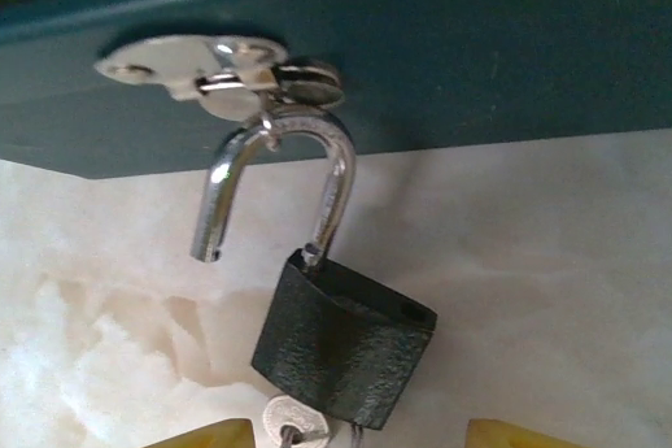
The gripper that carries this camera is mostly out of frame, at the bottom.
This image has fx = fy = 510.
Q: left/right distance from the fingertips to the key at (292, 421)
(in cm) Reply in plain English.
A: The off-center distance of the key at (292, 421) from the gripper centerline is 1.6 centimeters left.
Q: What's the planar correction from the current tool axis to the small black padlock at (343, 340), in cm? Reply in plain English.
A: The in-plane displacement between the gripper axis and the small black padlock at (343, 340) amounts to 0.3 centimeters left and 1.6 centimeters up.
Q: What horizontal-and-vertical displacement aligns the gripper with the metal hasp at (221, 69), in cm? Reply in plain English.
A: To aim the arm at the metal hasp at (221, 69), jog it 1.7 centimeters left and 6.5 centimeters up.
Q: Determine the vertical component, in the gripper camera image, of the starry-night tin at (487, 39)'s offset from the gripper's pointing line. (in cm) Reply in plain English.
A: The vertical component of the starry-night tin at (487, 39)'s offset from the gripper axis, in the wrist image, is 6.9 centimeters up.
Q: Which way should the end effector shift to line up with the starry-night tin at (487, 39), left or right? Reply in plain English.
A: The side of the gripper that the starry-night tin at (487, 39) is on is the right.
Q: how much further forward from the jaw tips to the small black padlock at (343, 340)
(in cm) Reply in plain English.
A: In the gripper's forward direction, the gap from the tips to the small black padlock at (343, 340) measures 1.1 centimeters.
